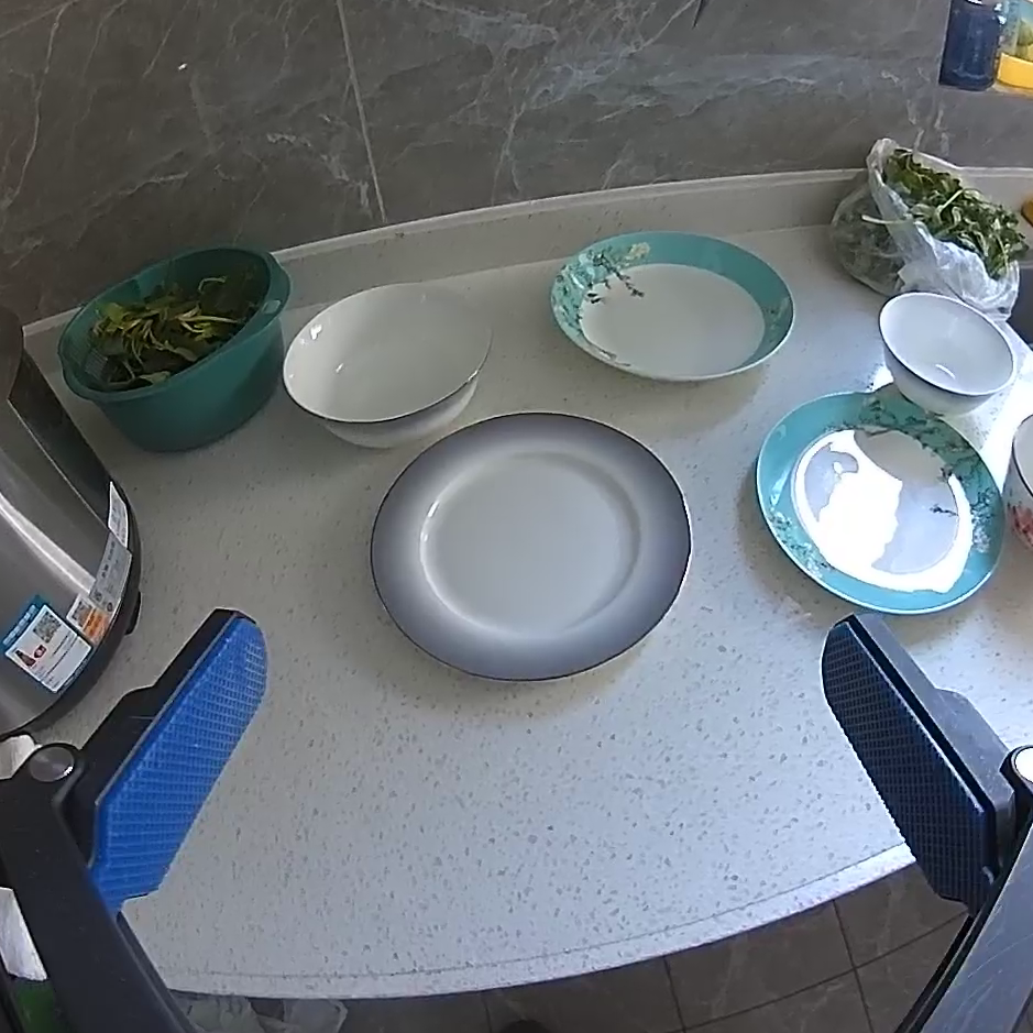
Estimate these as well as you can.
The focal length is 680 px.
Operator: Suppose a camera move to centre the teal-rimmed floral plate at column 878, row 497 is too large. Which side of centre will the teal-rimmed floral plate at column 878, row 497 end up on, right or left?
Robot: left
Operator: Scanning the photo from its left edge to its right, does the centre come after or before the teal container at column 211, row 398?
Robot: after
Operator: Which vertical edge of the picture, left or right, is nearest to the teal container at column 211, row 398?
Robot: left
